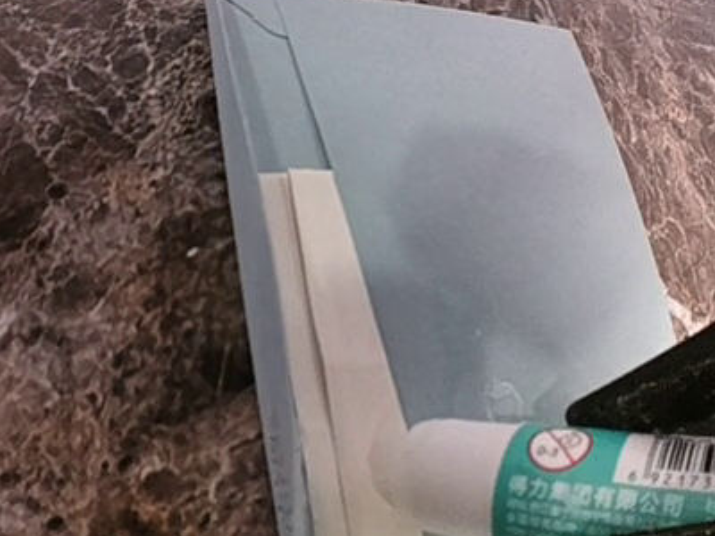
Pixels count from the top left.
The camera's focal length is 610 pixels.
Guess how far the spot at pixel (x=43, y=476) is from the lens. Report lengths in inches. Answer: 3.4in
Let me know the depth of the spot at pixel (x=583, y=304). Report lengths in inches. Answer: 5.7in
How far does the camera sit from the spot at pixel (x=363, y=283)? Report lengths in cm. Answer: 12.2cm
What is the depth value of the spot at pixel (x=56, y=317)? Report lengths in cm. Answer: 9.6cm
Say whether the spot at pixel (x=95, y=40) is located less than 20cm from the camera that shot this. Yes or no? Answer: yes
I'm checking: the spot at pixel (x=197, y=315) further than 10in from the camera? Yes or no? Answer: no
